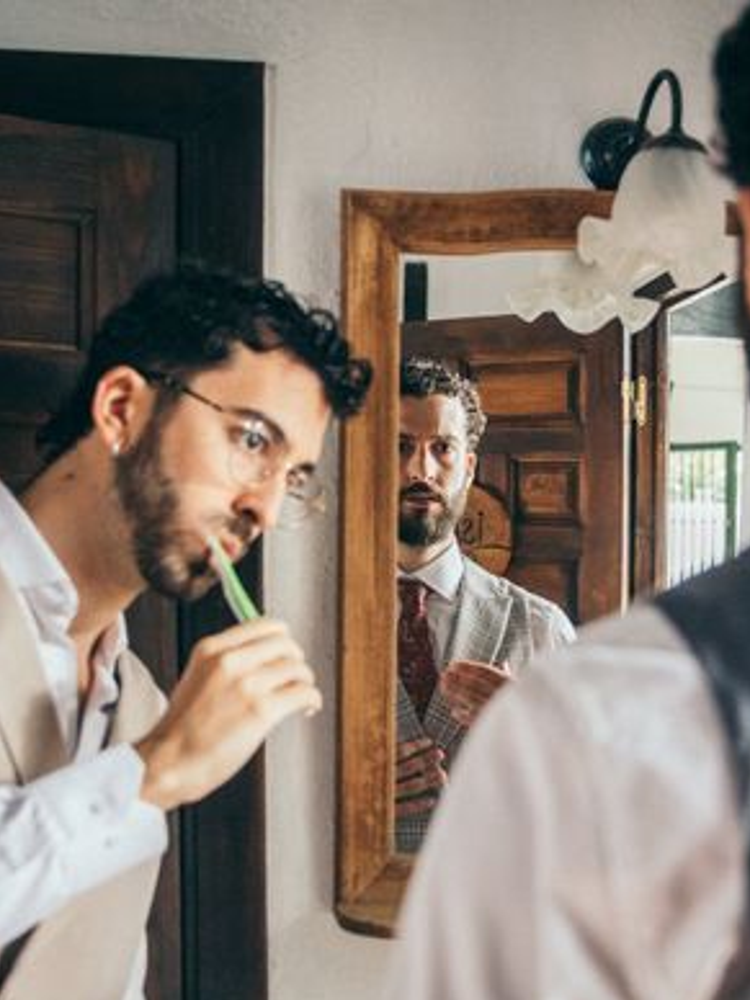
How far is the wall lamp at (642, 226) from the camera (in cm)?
163.2
